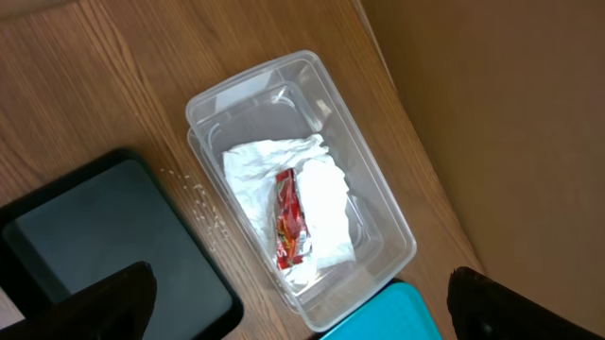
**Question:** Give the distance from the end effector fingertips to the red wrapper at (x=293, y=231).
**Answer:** Approx. 32.7 centimetres.

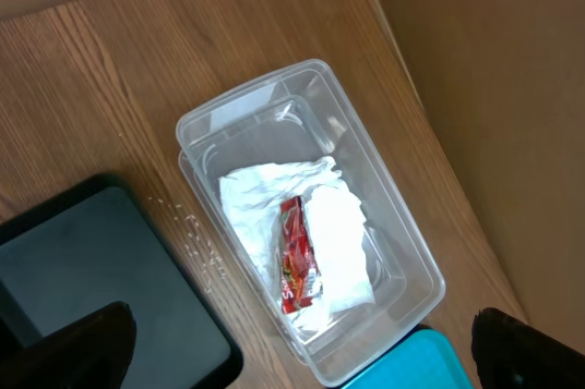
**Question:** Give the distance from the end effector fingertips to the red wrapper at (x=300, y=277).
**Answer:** Approx. 32.2 centimetres.

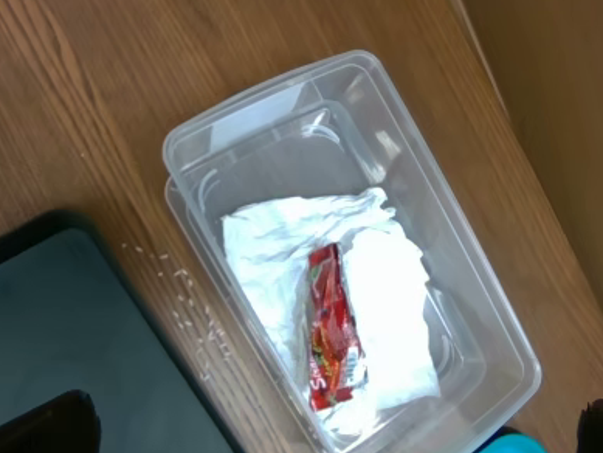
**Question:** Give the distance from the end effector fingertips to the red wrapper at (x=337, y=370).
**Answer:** Approx. 32.4 centimetres.

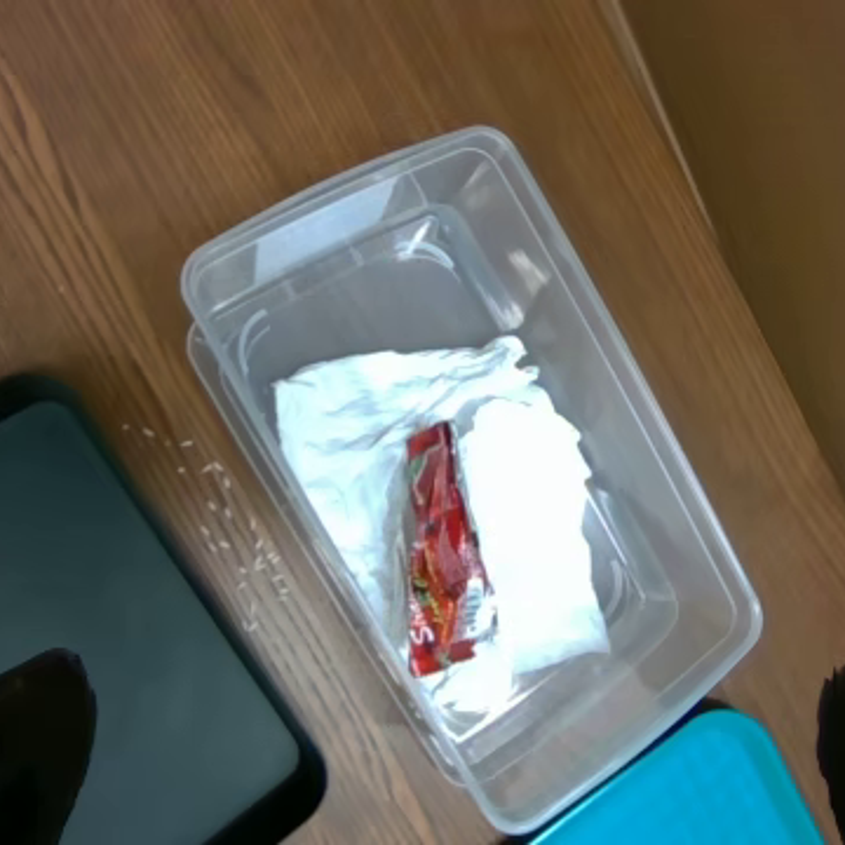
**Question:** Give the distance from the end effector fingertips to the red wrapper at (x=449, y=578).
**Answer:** Approx. 32.3 centimetres.

